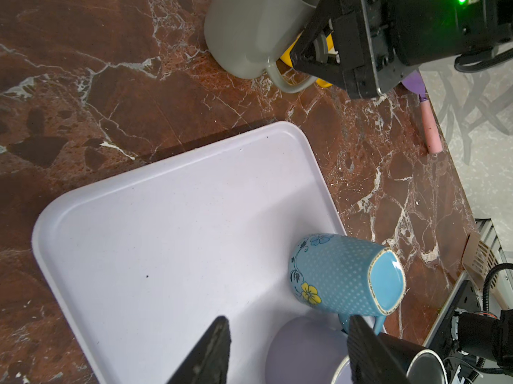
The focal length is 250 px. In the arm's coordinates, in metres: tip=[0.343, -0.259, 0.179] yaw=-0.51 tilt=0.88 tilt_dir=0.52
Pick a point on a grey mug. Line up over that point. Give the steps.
Grey mug: at (255, 26)
Where the gripper would land: (191, 289)
Error right in the image ≈ 0.013 m
Error up in the image ≈ 0.204 m
Image right, in the arm's axes = (cos(yaw), sin(yaw)) = (cos(-0.51), sin(-0.51)) = (0.873, -0.488)
Image up, in the arm's axes = (-sin(yaw), cos(yaw)) = (0.488, 0.873)
Move = error right · image right + error up · image up = 0.013 · (0.873, -0.488) + 0.204 · (0.488, 0.873) = (0.111, 0.172) m
New position = tip + move = (0.343, -0.259) + (0.111, 0.172) = (0.454, -0.087) m
Length of the move = √(0.111² + 0.172²) = 0.205 m
Lined up before the move (within 0.02 m)? 0.205 ≥ 0.02, so no
